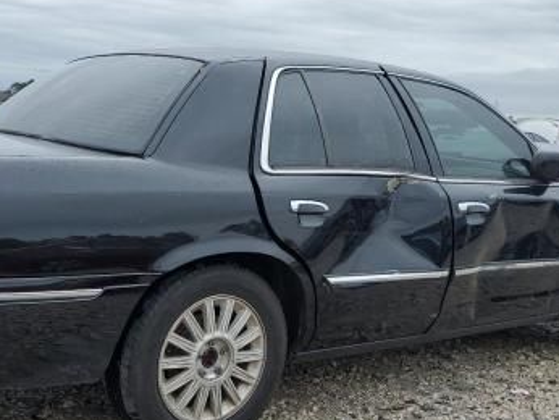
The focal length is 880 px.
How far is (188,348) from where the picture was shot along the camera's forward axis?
125 inches

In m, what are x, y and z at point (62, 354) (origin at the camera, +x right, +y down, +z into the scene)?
(-0.73, 0.49, 2.89)

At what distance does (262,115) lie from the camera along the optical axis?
11.6 feet

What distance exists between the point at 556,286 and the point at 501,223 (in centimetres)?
66

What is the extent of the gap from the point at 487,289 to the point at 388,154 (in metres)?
0.91

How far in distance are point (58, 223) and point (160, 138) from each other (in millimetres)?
608

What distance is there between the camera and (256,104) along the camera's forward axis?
354 cm

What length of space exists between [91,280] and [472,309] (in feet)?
6.91

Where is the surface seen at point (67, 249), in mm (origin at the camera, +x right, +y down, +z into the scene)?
(-694, 129, 2820)

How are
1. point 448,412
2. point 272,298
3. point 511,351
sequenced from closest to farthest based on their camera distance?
point 272,298 < point 448,412 < point 511,351

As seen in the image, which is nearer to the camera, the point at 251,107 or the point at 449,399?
the point at 251,107

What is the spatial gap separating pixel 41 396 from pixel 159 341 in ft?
3.32

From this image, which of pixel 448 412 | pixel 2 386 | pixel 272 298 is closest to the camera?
pixel 2 386

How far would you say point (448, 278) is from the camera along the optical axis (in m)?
4.07

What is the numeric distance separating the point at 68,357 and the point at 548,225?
9.04 feet

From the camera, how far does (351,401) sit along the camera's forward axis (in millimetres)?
4084

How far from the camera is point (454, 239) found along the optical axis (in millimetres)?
4071

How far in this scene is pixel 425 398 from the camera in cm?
421

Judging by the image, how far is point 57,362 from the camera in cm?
289

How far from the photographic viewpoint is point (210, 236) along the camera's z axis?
3.16 metres

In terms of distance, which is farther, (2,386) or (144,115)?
(144,115)

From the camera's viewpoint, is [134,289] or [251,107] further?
[251,107]

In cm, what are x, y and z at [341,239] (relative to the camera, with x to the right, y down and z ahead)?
(25, 12, 360)
